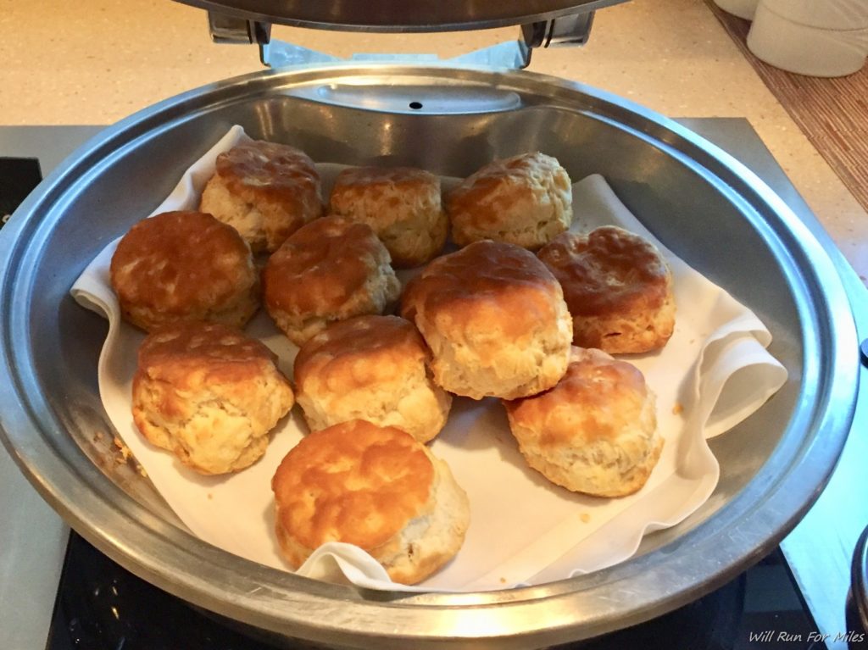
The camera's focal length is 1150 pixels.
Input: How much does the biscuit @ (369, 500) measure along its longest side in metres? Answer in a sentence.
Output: I'd guess 0.07 m.
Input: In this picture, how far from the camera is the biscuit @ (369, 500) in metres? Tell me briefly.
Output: About 0.43 m.
